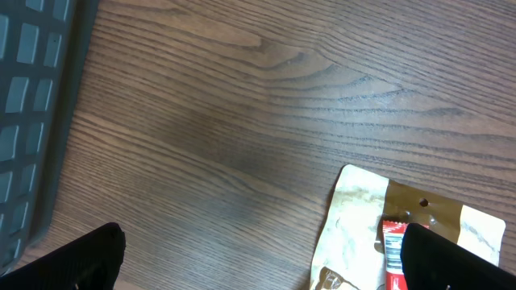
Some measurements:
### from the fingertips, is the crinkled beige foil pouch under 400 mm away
yes

